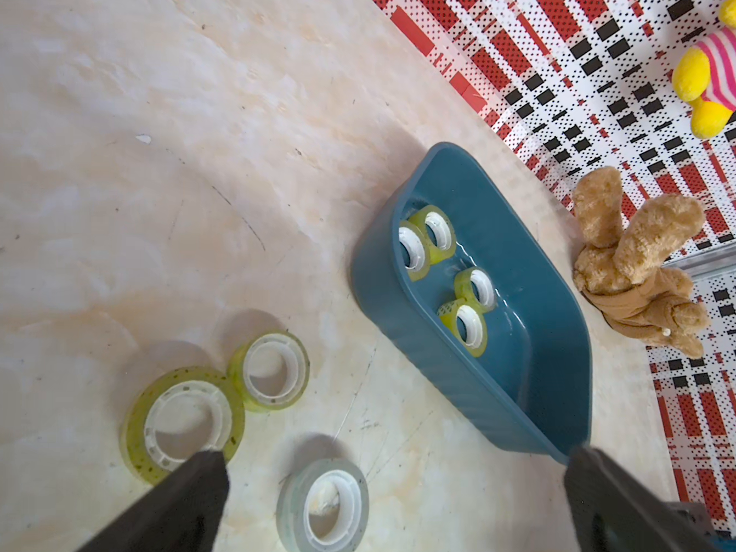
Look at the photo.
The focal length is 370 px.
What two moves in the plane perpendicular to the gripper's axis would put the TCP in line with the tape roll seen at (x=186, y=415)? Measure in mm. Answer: Shift 100mm left and 56mm down.
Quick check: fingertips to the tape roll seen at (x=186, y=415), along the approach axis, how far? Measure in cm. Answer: That'd be 6.5cm.
